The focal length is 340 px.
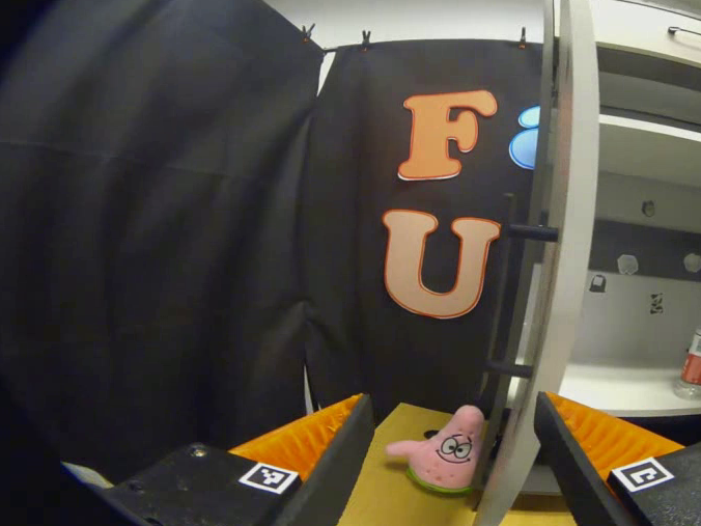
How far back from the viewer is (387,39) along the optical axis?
36.71 inches

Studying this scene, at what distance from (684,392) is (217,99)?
1.137 m

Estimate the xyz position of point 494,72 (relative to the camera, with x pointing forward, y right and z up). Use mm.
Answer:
(747, 373, 635)

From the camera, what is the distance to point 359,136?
3.091 ft

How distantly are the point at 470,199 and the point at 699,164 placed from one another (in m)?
0.560

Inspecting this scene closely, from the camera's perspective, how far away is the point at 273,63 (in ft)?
2.596

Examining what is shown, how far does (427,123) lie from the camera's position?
2.742 feet

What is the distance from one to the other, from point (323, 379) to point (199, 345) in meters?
0.434

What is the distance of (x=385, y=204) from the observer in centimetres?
90.7

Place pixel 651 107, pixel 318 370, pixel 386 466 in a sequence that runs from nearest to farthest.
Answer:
pixel 651 107, pixel 386 466, pixel 318 370

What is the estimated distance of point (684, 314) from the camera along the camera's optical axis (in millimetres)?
413

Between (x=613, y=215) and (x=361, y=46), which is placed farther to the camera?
(x=361, y=46)

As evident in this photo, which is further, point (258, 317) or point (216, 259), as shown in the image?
point (258, 317)

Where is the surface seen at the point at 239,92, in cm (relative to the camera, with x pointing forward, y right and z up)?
(71.6, -32.3, 46.5)

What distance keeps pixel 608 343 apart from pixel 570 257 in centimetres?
58.6

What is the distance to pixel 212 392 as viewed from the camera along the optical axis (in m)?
0.722

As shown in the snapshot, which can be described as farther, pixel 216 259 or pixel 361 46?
pixel 361 46

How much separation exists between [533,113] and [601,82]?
0.325 metres

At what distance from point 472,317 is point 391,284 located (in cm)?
24.4

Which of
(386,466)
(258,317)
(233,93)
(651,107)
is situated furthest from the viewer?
(258,317)

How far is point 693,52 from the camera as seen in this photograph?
187 millimetres

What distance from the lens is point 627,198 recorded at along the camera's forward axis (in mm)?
475

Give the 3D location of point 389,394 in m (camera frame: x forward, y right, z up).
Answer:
(0.952, 0.093, -0.461)
